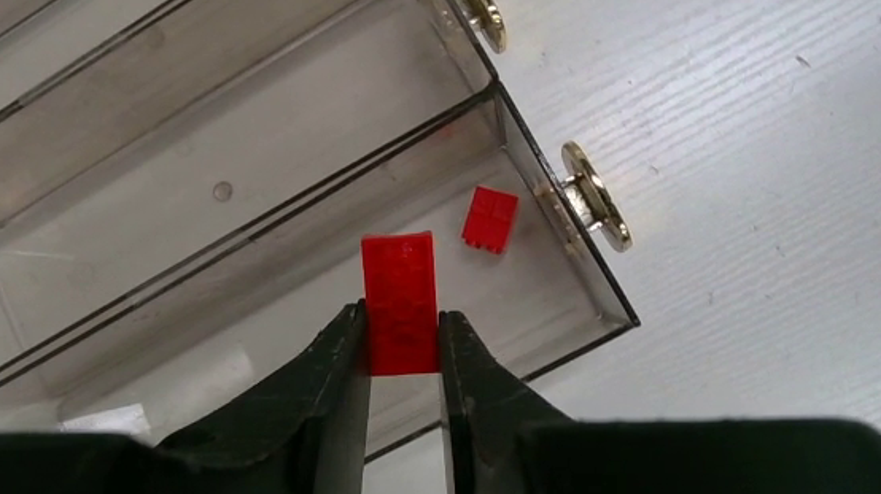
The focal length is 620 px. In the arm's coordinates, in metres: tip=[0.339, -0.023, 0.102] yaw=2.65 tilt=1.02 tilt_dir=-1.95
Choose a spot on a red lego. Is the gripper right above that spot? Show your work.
Red lego: pixel (399, 285)
Where the gripper would land: (403, 321)
Gap right in the picture: about 0.001 m
Gap up in the picture: about 0.009 m
Picture right, in the arm's axes = (cos(yaw), sin(yaw)) = (cos(2.65), sin(2.65)) = (-0.882, 0.472)
Picture up, in the arm's axes = (-sin(yaw), cos(yaw)) = (-0.472, -0.882)
Move = gap right * picture right + gap up * picture up = 0.001 * (-0.882, 0.472) + 0.009 * (-0.472, -0.882) = (-0.005, -0.007) m
Goal = tip + move = (0.339, -0.023) + (-0.005, -0.007) = (0.334, -0.030) m
Distance to move = sqrt((-0.005)^2 + (-0.007)^2) = 0.009 m
Lined up (within 0.02 m)? 0.009 < 0.02, so yes
